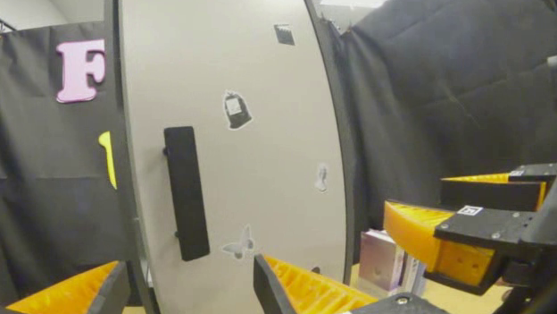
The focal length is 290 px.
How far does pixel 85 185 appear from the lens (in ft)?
3.013

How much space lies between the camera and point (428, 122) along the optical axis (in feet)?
3.415

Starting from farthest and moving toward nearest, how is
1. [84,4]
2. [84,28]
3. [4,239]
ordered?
1. [84,4]
2. [84,28]
3. [4,239]

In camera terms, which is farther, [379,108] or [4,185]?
[379,108]

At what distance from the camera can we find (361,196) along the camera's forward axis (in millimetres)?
1312

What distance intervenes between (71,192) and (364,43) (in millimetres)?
1591

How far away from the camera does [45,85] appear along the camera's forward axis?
2.953ft

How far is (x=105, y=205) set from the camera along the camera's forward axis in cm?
94.3

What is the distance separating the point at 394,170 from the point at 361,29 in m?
0.839

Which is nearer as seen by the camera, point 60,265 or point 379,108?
point 60,265

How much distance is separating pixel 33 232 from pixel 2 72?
33.25 inches

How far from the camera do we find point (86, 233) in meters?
0.881

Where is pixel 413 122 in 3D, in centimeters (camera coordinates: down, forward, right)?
(-13.4, 110.5, 58.0)

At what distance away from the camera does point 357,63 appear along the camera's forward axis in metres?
1.385

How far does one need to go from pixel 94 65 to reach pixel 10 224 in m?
0.903

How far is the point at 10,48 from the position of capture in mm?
803

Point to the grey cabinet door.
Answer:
(238, 163)

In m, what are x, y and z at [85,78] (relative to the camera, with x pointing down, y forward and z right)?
(-0.385, 1.006, -0.848)
